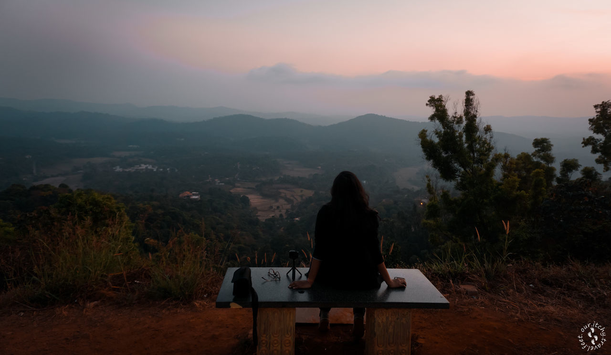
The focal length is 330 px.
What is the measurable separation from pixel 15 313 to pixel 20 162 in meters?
90.6

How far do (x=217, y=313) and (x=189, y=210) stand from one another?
36.3 m

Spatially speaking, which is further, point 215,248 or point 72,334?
point 215,248

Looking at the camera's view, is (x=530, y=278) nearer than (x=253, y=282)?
No

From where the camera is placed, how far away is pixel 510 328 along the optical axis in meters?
2.88

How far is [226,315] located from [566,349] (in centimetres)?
286

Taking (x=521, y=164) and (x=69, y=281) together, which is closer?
(x=69, y=281)

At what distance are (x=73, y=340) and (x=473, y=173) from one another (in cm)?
1651

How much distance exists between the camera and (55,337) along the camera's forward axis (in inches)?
109

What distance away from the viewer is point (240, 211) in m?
48.8

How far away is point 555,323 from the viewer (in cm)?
294

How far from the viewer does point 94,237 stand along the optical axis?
3.80 metres

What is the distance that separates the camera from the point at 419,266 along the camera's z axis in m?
4.46

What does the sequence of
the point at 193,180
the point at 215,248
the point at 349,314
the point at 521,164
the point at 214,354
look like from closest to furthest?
the point at 214,354 < the point at 349,314 < the point at 215,248 < the point at 521,164 < the point at 193,180

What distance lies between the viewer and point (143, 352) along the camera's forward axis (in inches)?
100

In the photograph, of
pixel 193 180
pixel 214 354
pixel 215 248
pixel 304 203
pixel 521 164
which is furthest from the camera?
pixel 193 180

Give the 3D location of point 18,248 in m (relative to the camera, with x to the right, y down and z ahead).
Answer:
(-3.61, 0.89, 4.15)

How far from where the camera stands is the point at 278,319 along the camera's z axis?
2236 mm

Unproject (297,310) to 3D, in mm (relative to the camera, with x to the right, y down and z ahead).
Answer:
(-82, 1311, 3244)

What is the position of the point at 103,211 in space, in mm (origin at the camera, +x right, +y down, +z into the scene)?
(-7032, 1187, 11484)

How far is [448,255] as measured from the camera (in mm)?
4117

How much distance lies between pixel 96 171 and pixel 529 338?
89893mm

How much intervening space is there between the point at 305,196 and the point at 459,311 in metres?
60.9
